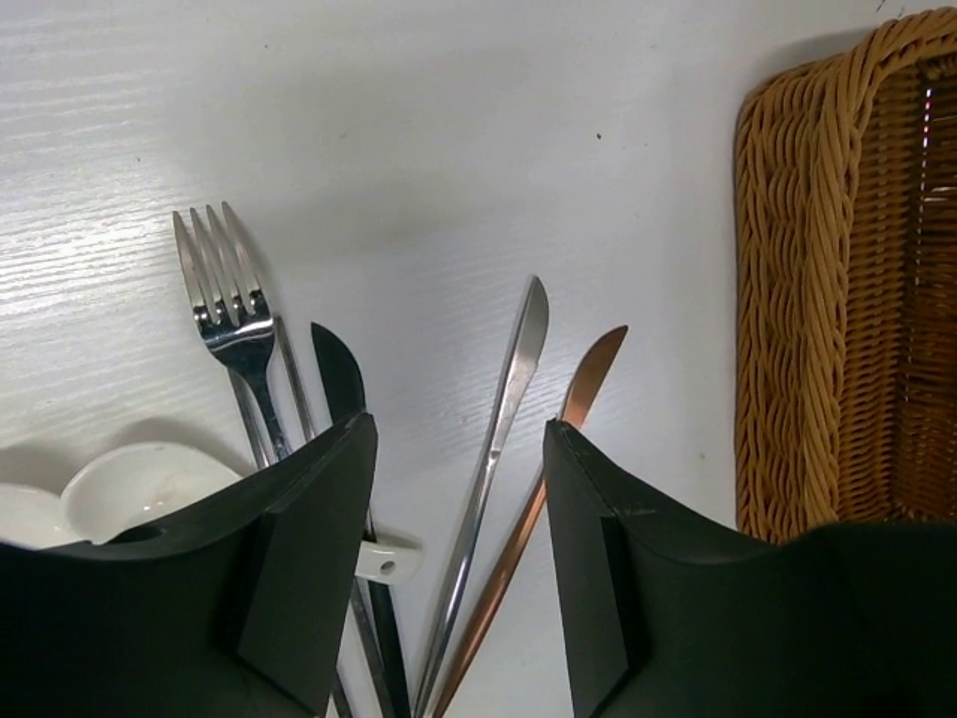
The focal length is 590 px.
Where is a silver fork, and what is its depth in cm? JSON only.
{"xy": [231, 310], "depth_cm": 20.0}
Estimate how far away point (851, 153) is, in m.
0.213
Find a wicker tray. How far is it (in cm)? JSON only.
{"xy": [845, 172], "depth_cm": 21.3}
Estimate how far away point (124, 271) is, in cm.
19.0
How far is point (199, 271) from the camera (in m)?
0.196
